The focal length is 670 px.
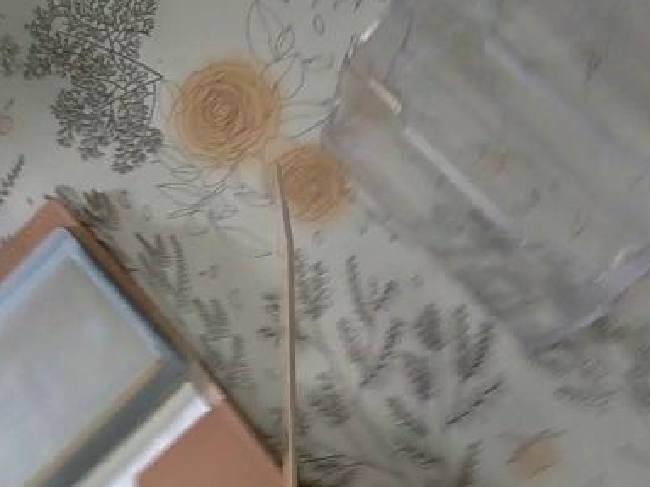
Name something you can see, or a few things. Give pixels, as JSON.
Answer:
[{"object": "clear box", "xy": [571, 123]}, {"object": "orange card", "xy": [291, 377]}]

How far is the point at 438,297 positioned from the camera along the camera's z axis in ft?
0.748

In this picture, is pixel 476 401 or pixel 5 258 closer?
pixel 476 401

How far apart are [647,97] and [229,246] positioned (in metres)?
0.151

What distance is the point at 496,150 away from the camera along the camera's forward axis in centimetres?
23.2

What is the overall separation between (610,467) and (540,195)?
0.091 metres

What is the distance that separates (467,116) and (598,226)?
57mm

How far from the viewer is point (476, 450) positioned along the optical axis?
22.0 centimetres

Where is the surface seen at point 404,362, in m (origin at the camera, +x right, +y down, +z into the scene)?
(0.027, 0.041, 0.227)

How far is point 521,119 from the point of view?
232mm

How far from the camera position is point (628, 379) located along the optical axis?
21.6 centimetres

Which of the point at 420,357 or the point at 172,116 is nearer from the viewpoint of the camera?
the point at 420,357

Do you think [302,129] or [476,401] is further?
[302,129]

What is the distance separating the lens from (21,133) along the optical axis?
10.14 inches

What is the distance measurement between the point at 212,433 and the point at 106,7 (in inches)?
6.66

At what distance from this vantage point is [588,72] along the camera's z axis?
23.1 cm

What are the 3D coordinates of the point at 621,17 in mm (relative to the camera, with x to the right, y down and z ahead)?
(100, -76, 232)

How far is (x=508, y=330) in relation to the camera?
22.3cm
